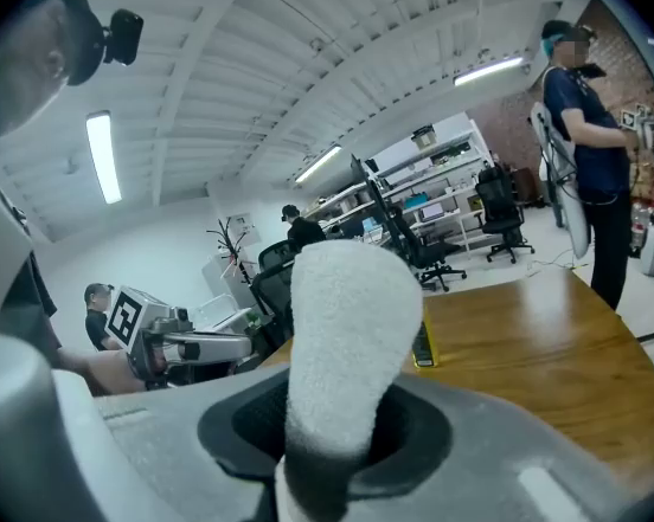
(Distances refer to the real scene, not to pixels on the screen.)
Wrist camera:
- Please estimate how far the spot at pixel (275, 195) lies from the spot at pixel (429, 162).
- About 3.86 m.
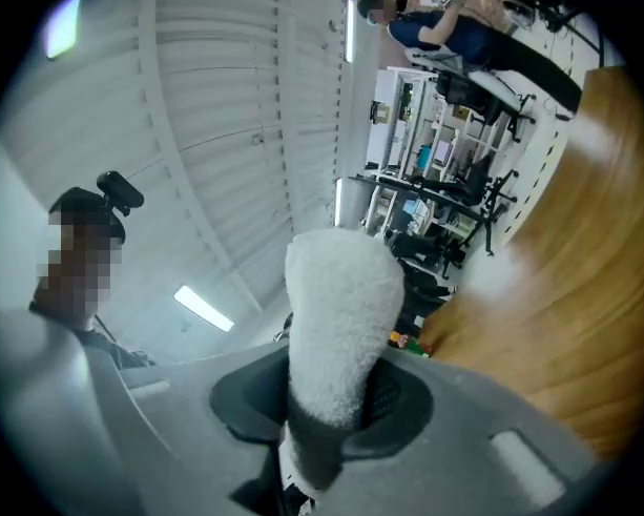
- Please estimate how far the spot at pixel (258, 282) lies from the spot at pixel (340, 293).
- About 3.27 m.
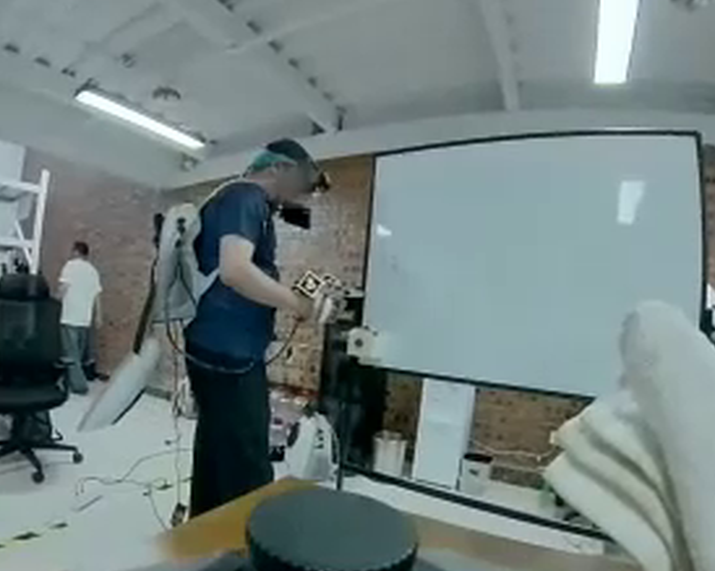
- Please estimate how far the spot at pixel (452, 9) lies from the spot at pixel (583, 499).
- About 2.77 m.
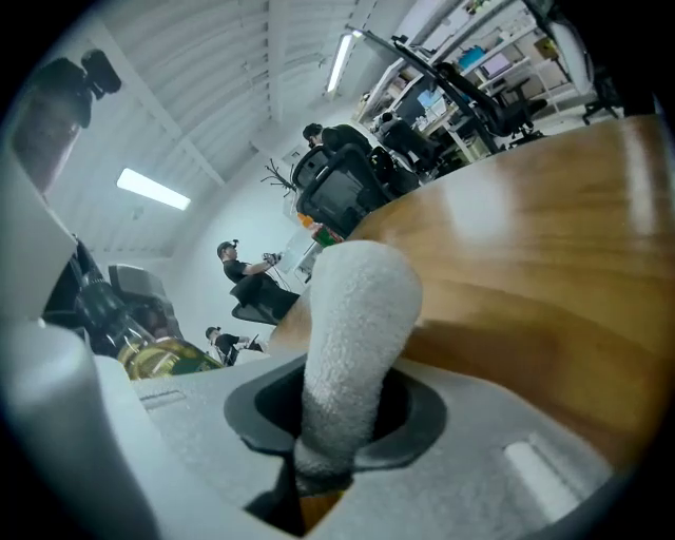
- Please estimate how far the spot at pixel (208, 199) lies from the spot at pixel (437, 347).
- About 3.62 m.
